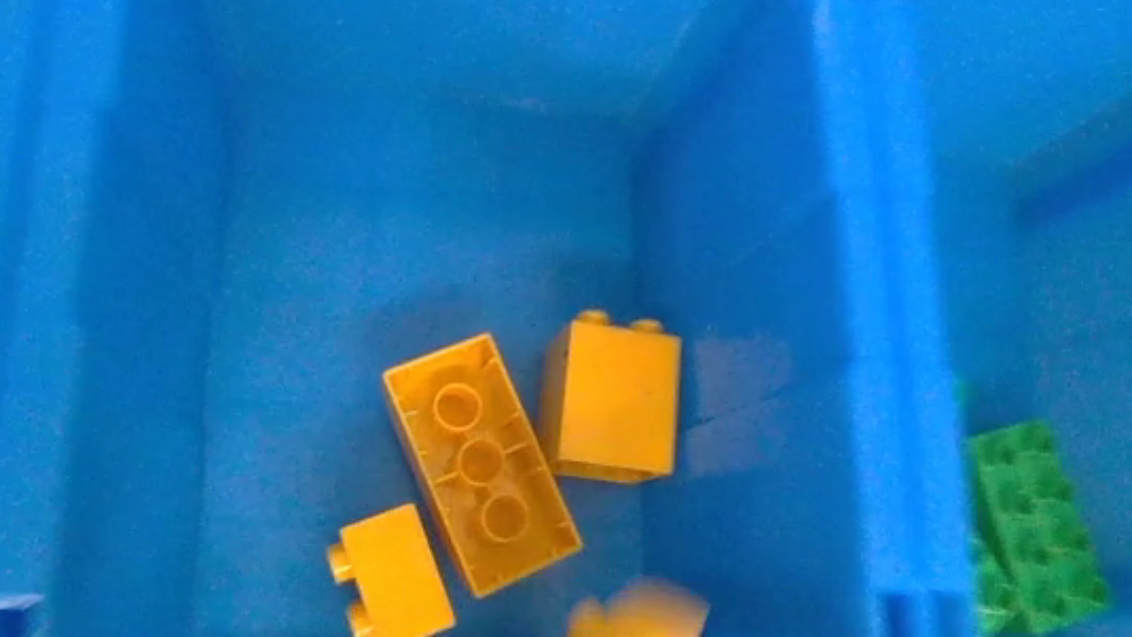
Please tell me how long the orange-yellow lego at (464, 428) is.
0.064 metres, roughly.
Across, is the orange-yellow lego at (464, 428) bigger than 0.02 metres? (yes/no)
Yes
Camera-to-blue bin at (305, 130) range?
0.251 metres, roughly.
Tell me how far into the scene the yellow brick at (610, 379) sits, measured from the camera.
0.225 metres.
